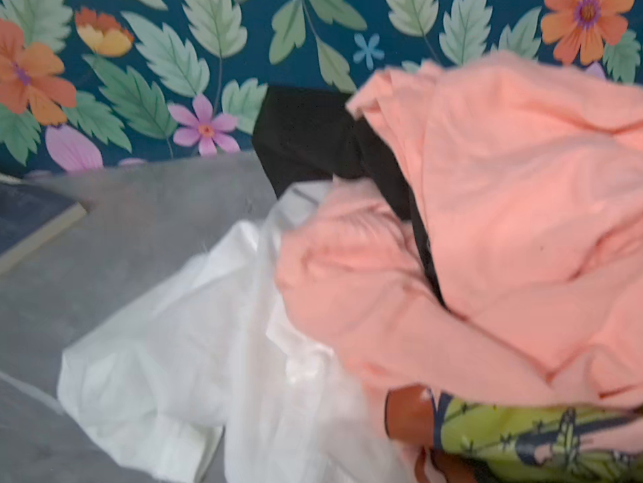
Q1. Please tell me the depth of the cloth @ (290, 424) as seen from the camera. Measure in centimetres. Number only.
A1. 20.4

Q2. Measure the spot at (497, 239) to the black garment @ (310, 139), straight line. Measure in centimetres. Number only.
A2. 12.9

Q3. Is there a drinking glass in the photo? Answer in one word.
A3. No

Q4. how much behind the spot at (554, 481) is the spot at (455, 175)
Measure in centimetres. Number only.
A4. 6.1

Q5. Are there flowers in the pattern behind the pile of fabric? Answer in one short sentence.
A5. Yes, the pattern behind the pile has flowers.

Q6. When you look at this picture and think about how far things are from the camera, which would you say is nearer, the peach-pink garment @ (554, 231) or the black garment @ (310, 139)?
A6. peach-pink garment

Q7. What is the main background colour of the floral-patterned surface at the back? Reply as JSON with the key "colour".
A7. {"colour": "dark blue"}

